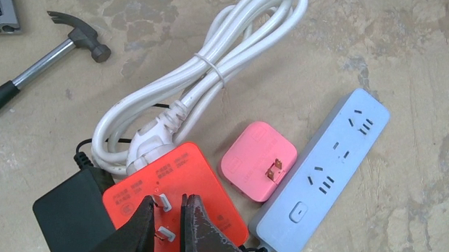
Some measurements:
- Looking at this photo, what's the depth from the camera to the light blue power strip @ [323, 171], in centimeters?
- 27.5 cm
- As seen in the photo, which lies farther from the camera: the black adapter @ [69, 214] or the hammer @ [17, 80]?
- the hammer
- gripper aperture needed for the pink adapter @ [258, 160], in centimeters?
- 5.5 cm
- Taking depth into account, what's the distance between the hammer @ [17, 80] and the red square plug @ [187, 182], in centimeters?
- 20.6 cm
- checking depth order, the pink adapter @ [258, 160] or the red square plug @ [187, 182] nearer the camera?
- the red square plug
